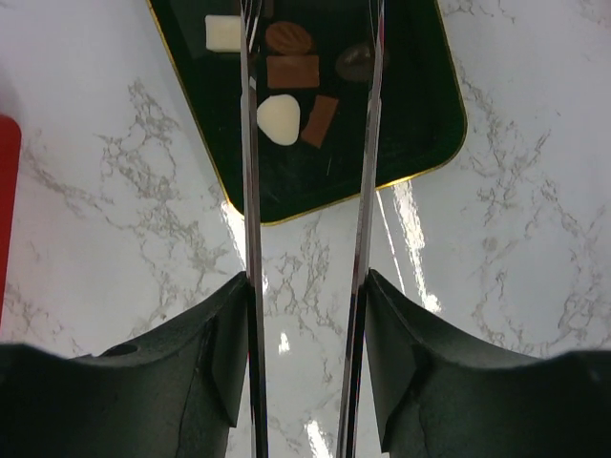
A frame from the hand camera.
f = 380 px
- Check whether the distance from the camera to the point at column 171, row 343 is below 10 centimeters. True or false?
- true
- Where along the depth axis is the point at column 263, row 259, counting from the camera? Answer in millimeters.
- approximately 310 millimeters
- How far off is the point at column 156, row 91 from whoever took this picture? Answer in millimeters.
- approximately 281 millimeters
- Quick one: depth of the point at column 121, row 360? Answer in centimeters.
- approximately 6 centimeters
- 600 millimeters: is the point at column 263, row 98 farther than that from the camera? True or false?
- false
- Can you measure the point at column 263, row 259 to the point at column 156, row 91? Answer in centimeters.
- approximately 15 centimeters
